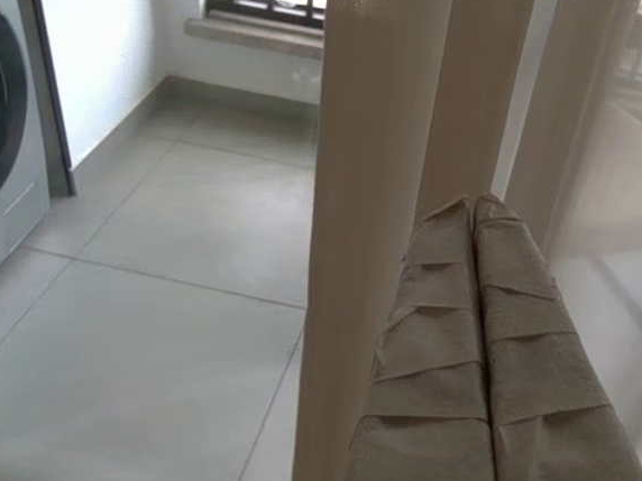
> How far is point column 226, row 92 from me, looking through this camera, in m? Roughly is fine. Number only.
2.45
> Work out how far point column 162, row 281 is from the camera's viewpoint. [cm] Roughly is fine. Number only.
181
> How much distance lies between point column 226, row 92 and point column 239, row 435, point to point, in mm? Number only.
1311
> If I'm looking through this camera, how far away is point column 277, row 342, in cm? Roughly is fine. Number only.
168
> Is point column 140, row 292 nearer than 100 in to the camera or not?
Yes
